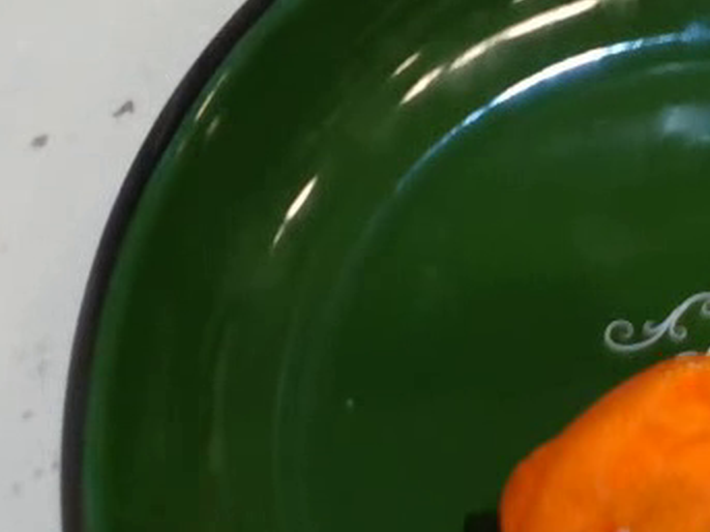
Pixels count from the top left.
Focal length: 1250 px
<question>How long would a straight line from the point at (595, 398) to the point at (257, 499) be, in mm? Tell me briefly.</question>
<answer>Around 64mm.</answer>
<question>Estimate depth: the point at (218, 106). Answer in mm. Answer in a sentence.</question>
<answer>The depth is 230mm.</answer>
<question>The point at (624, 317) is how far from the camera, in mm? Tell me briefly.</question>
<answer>229mm.</answer>
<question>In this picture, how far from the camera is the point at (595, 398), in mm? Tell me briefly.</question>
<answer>Around 225mm.</answer>
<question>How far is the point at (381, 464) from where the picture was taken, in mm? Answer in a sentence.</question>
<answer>I'd estimate 227mm.</answer>
